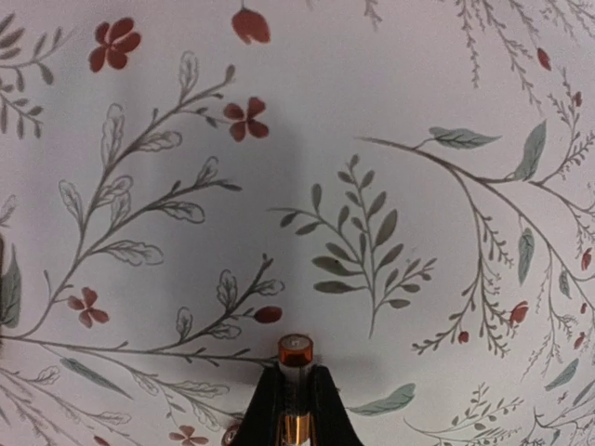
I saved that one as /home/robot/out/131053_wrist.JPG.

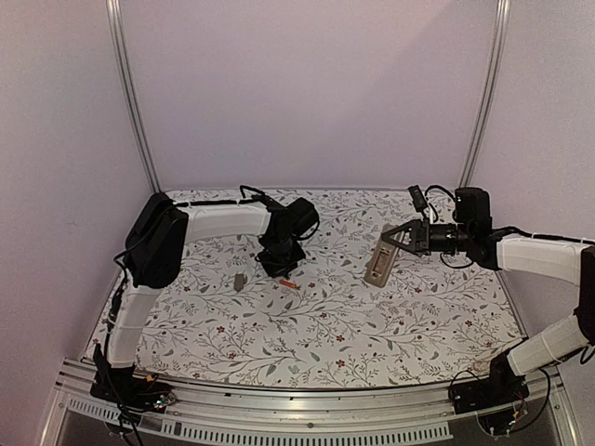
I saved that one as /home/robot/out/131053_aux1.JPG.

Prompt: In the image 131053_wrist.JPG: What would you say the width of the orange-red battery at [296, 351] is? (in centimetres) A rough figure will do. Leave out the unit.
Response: 1

